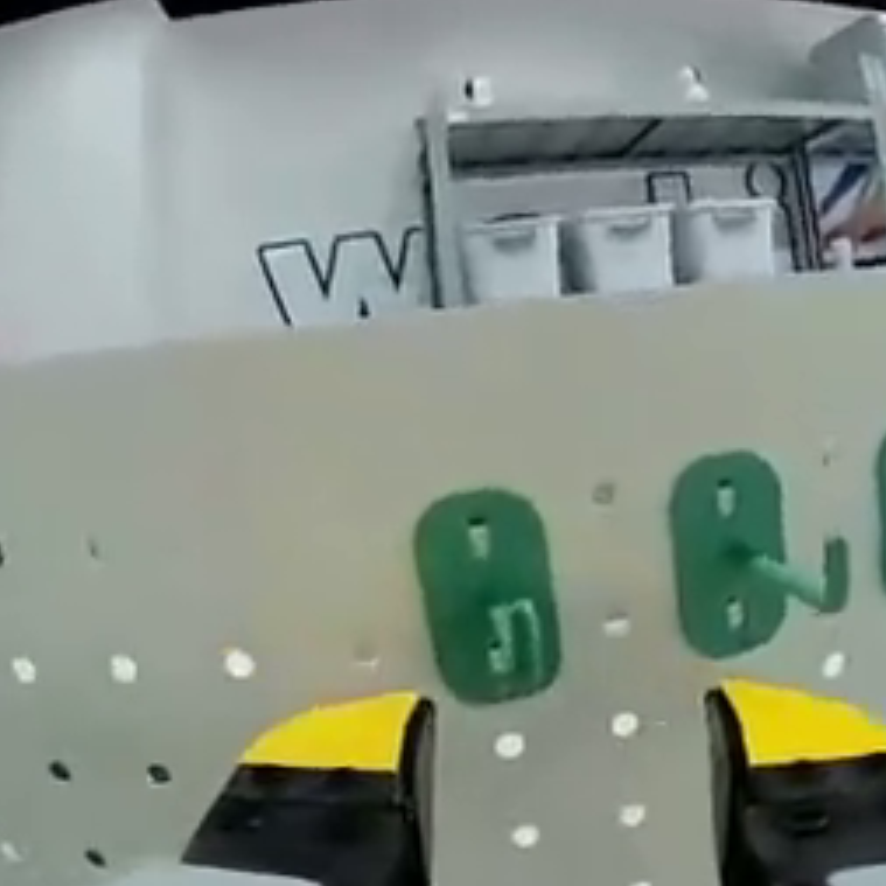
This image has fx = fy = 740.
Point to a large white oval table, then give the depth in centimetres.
no large white oval table in this image
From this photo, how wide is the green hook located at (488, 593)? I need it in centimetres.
2.6 cm
